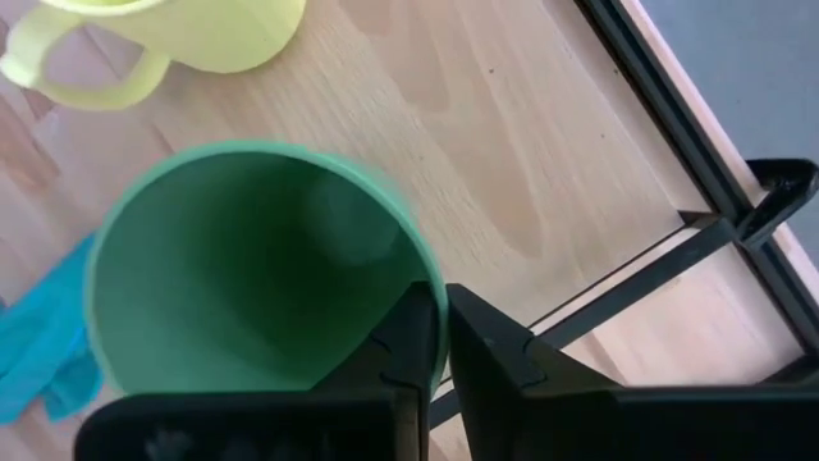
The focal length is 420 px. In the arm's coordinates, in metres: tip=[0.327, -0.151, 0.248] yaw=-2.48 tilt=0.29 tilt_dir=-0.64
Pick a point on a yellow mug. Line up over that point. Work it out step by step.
Yellow mug: at (220, 36)
Where the gripper would land: (444, 250)
Error right in the image ≈ -0.088 m
Error up in the image ≈ 0.090 m
Image right, in the arm's axes = (cos(yaw), sin(yaw)) = (cos(-2.48), sin(-2.48)) = (-0.789, -0.614)
Image up, in the arm's axes = (-sin(yaw), cos(yaw)) = (0.614, -0.789)
Move = error right · image right + error up · image up = -0.088 · (-0.789, -0.614) + 0.090 · (0.614, -0.789) = (0.125, -0.017) m
Goal = tip + move = (0.327, -0.151) + (0.125, -0.017) = (0.452, -0.168) m
Distance to move = √(0.125² + (-0.017)²) = 0.126 m
Lined up before moving (within 0.02 m)? 0.126 ≥ 0.02, so no
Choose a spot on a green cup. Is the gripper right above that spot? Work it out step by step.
Green cup: at (260, 254)
Where the gripper would land: (444, 250)
Error right in the image ≈ -0.072 m
Error up in the image ≈ 0.005 m
Image right, in the arm's axes = (cos(yaw), sin(yaw)) = (cos(-2.48), sin(-2.48)) = (-0.789, -0.614)
Image up, in the arm's axes = (-sin(yaw), cos(yaw)) = (0.614, -0.789)
Move = error right · image right + error up · image up = -0.072 · (-0.789, -0.614) + 0.005 · (0.614, -0.789) = (0.060, 0.040) m
Goal = tip + move = (0.327, -0.151) + (0.060, 0.040) = (0.387, -0.111) m
Distance to move = √(0.060² + 0.040²) = 0.072 m
Lined up (within 0.02 m)? 0.072 ≥ 0.02, so no
